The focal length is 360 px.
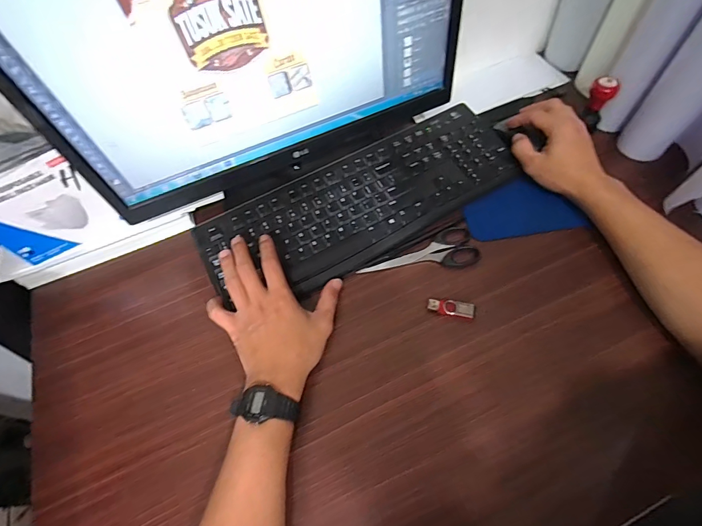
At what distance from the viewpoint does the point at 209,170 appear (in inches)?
16.59

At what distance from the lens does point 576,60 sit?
60.2cm

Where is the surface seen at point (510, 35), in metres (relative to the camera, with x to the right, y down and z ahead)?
(0.268, -0.381, 0.608)

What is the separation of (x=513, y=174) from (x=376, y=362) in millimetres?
316

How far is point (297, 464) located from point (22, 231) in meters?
0.397

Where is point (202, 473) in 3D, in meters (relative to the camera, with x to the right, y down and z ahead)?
(-0.150, 0.214, 0.366)

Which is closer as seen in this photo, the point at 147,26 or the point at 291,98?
the point at 147,26

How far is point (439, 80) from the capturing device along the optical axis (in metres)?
0.464

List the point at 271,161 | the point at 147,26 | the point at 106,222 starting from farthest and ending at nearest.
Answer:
the point at 271,161
the point at 106,222
the point at 147,26

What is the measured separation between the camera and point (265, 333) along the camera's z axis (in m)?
0.378

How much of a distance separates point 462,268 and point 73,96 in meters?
0.427

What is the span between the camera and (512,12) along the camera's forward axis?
583 mm

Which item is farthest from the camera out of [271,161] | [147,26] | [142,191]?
[271,161]

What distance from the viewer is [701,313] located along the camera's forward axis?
0.354 meters

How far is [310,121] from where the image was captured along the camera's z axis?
448mm

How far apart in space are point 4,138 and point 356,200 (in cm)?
35.5

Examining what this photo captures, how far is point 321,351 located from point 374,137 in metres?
0.333

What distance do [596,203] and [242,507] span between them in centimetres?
50.2

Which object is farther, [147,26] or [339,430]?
[339,430]

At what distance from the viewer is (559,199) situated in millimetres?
475

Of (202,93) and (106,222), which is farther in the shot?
(106,222)

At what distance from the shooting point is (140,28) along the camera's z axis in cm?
30.2

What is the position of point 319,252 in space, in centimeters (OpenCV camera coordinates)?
(-4.0, -1.3, 45.9)
